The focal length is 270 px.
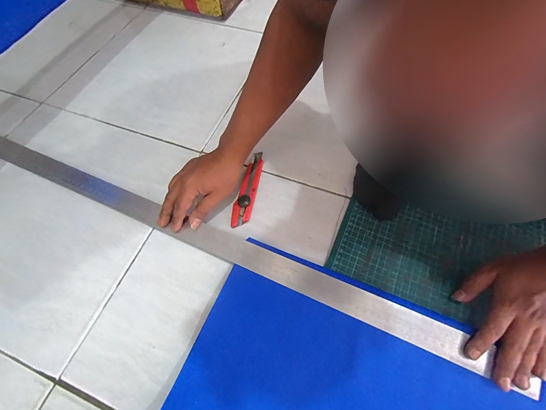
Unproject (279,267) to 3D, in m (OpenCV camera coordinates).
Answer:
(0.010, 0.093, 0.396)

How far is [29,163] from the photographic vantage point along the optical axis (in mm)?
502

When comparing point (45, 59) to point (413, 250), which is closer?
point (413, 250)

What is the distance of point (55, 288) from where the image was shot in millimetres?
401

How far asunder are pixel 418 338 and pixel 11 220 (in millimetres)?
665

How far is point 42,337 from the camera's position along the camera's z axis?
36.9cm

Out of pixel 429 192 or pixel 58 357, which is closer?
pixel 58 357

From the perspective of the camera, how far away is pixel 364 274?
1.300 feet

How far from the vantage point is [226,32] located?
693mm

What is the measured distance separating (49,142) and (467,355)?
2.547 ft

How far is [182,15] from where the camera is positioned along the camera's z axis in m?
0.729

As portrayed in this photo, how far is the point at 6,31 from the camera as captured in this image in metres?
0.420

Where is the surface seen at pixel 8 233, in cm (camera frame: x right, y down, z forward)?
(-44.5, 4.9, 44.9)

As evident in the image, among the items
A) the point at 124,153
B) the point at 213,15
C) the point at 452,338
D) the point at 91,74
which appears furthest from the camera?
the point at 213,15

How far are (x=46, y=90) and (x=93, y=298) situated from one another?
0.513 m

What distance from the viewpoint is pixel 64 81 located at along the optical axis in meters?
0.618

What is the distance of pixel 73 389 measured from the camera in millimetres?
346

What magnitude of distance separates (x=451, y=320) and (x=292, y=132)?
400mm

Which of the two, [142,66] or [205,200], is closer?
[205,200]

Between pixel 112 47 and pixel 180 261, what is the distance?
605mm

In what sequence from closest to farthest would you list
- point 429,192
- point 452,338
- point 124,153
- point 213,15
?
1. point 452,338
2. point 429,192
3. point 124,153
4. point 213,15

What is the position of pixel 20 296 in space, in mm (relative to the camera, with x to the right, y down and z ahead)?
(-376, 136, 398)

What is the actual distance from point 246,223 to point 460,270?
33.3cm
